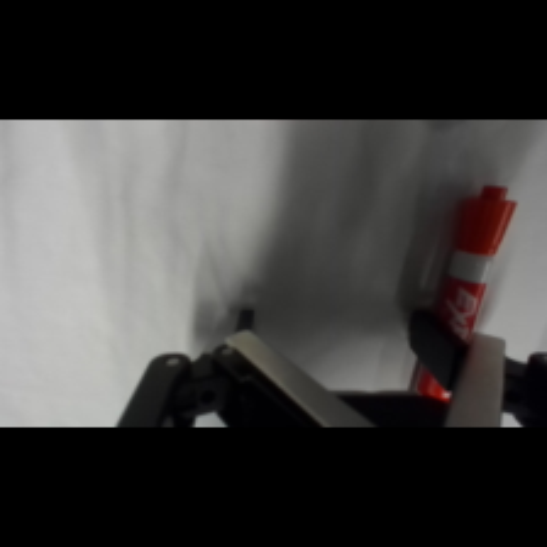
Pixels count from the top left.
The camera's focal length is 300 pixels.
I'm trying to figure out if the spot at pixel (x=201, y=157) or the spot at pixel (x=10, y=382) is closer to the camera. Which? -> The spot at pixel (x=201, y=157) is the nearer one.
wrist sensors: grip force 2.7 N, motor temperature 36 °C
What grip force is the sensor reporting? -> The reported grip force is 2.7 N.
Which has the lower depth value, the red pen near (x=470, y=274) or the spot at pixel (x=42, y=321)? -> It's the red pen near (x=470, y=274).
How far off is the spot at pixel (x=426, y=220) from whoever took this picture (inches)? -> Roughly 5.4 inches.
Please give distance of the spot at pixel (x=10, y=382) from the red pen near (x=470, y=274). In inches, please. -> It's about 9.7 inches.
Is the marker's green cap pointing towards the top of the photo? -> It points that way, but the cap is red
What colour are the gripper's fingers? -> The gripper's fingers are black and silvery grey.
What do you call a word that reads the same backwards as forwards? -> A palindrome
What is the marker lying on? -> A pale cloth-like surface
